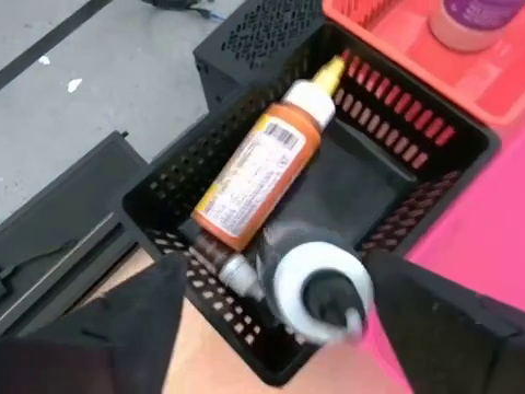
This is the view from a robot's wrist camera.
Q: Where along the depth axis is the pink tray at (505, 244), counting from the camera?
[1] 8 in [2] 74 in [3] 35 in [4] 17 in
A: 1
Q: Which way is the pink tray at (505, 244) from the fingertips, left or right, and how far?
[1] right 6 in [2] left 6 in
A: 1
Q: how far do my fingers have to go to hit the white cap at (306, 94), each way
[1] left 1 in, up 2 in, forward 4 in [2] right 1 in, up 2 in, forward 4 in [3] right 1 in, down 2 in, forward 4 in [4] left 1 in, down 2 in, forward 4 in
A: 2
Q: How far is it, along the gripper's heading, from the fingertips to the small white bottle at (469, 22)?
[1] 6 in [2] 3 in [3] 26 in [4] 12 in
A: 1
Q: Move the end effector until it points at the small white bottle at (469, 22) — how far in each direction, sideways and vertical?
[1] right 5 in, up 3 in [2] left 5 in, up 3 in [3] left 5 in, down 3 in [4] right 5 in, down 3 in
A: 1
